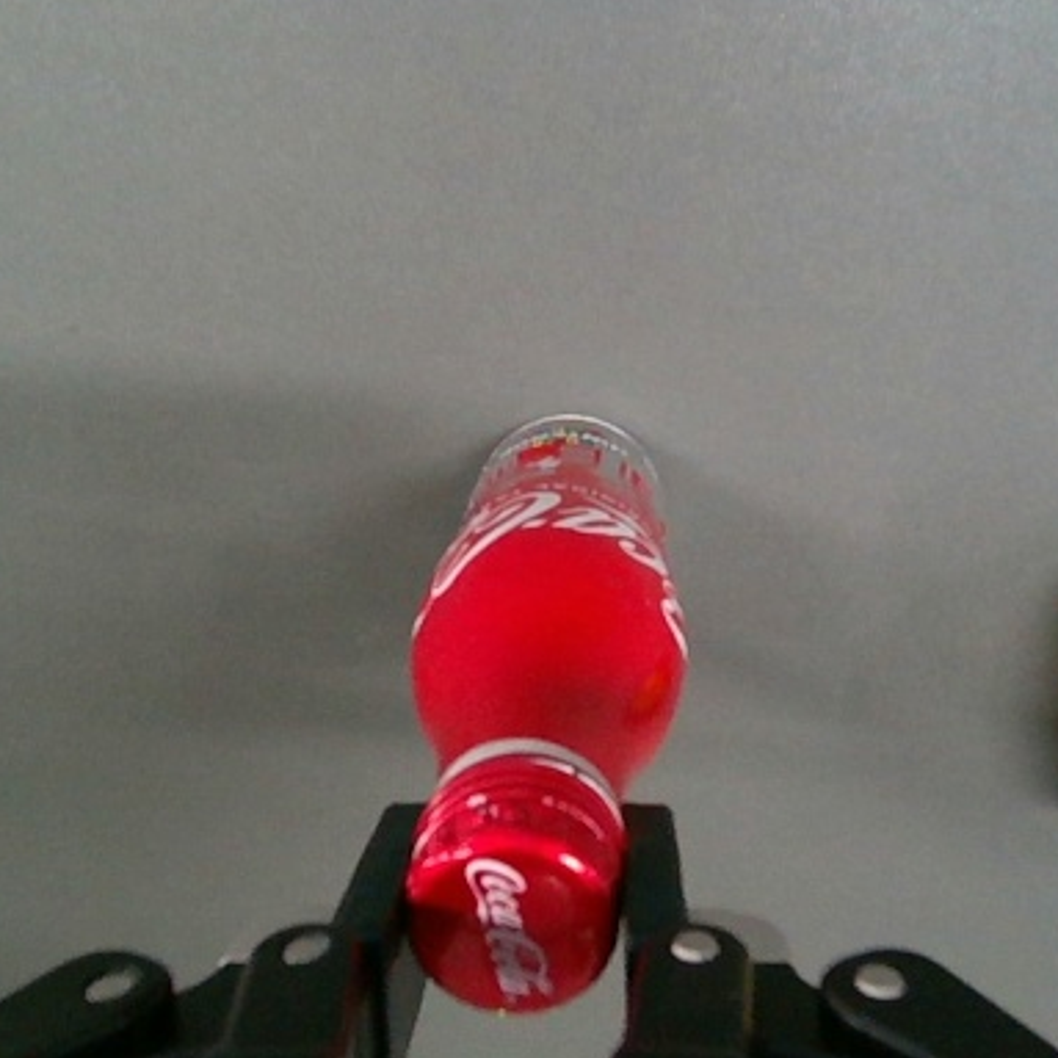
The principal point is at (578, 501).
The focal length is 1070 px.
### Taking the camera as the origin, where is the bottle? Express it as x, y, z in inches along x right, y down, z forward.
-0.2, 0.9, 6.4

